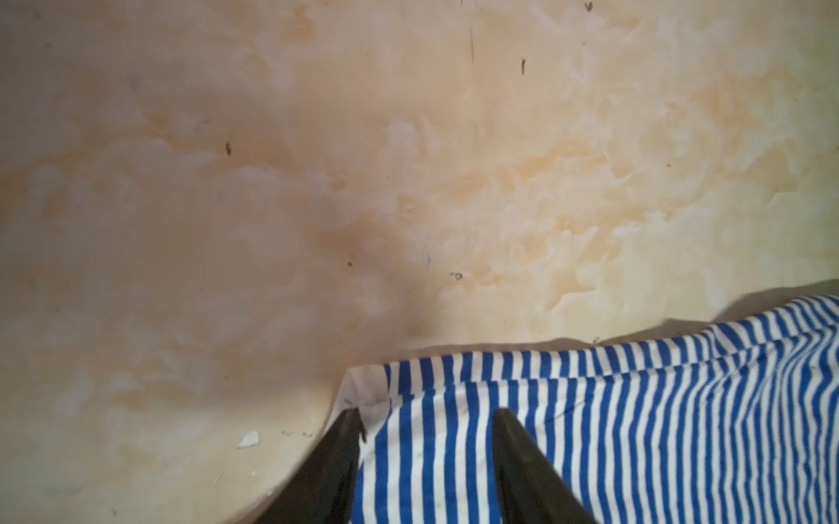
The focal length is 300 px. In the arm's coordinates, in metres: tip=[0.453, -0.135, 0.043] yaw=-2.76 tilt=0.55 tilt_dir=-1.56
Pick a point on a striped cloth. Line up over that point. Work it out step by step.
Striped cloth: at (686, 428)
Where the gripper would land: (406, 394)
Offset right in the image ≈ 0.150 m
Offset up in the image ≈ -0.030 m
Image right, in the arm's axes = (cos(yaw), sin(yaw)) = (cos(-2.76), sin(-2.76)) = (-0.928, -0.372)
Image up, in the arm's axes = (-sin(yaw), cos(yaw)) = (0.372, -0.928)
Move = offset right × image right + offset up × image up = 0.150 × (-0.928, -0.372) + (-0.030) × (0.372, -0.928) = (-0.150, -0.028) m
Goal = tip + move = (0.453, -0.135) + (-0.150, -0.028) = (0.303, -0.163) m
Distance to move = √((-0.150)² + (-0.028)²) = 0.153 m
Lined up to begin with (within 0.02 m)? 0.153 ≥ 0.02, so no
